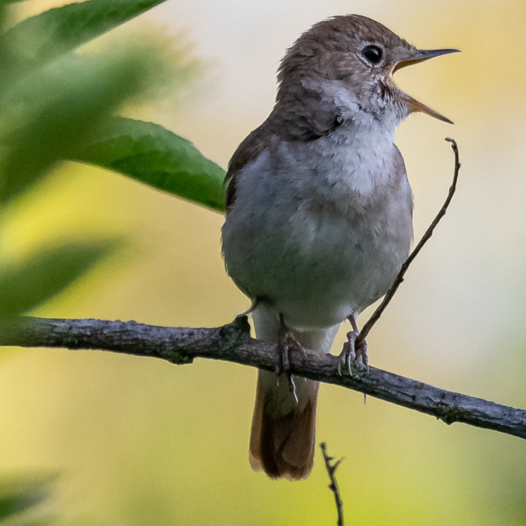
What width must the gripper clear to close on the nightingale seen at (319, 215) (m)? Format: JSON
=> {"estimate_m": 0.058}
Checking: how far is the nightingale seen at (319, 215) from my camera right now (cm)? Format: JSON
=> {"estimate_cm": 47.3}
